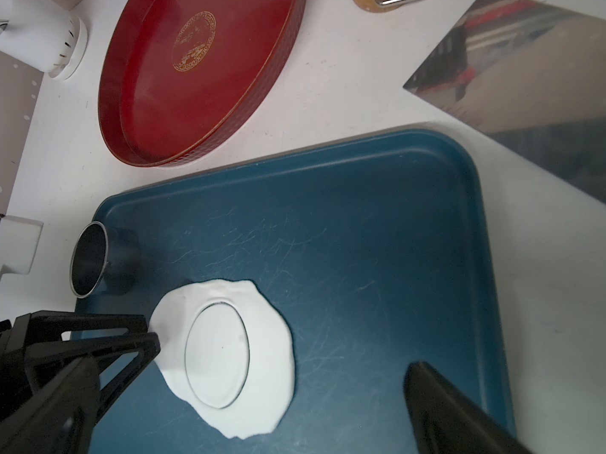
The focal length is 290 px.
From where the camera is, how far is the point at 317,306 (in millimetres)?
194

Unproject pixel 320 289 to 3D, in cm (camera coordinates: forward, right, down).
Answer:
(19.5, 1.0, 3.8)

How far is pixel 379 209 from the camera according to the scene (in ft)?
0.624

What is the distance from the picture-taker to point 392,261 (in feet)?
0.597

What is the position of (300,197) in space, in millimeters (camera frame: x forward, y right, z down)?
(215, -3, -21)

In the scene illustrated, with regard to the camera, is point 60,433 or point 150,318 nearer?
point 60,433

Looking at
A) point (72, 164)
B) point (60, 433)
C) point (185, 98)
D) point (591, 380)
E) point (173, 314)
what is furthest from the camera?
point (72, 164)

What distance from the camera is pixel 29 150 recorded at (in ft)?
1.592

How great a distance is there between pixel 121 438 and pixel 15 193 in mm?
512

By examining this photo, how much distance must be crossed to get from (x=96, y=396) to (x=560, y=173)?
0.730 feet

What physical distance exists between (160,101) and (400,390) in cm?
34.8

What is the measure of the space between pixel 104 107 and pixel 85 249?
0.597 ft

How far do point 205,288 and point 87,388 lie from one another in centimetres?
15.2

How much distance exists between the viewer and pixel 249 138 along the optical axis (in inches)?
9.91

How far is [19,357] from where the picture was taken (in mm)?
145

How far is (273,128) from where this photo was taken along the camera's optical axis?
243mm

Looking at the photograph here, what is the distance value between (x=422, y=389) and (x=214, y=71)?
0.997 ft

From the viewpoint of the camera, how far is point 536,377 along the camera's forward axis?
15.2 centimetres

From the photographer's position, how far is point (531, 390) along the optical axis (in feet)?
0.500

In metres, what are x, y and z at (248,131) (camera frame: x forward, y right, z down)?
(0.254, -0.051, -0.081)

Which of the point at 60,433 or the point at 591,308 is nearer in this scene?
the point at 60,433

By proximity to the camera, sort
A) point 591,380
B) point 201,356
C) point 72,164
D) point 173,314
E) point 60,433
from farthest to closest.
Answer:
point 72,164 > point 173,314 > point 201,356 > point 591,380 > point 60,433

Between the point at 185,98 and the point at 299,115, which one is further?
the point at 185,98
